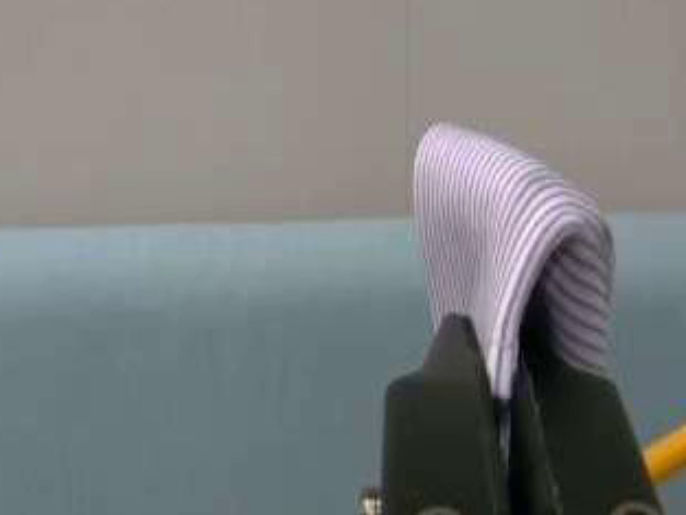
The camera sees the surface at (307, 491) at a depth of 61.7 cm.
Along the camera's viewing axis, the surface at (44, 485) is 63.0 cm out.
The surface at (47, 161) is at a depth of 69.0 cm.
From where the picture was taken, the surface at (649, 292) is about 60.6 cm away.
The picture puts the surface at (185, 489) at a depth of 62.1 cm.
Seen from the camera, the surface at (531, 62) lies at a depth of 67.9 cm.
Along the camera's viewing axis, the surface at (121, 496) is 62.5 cm out.
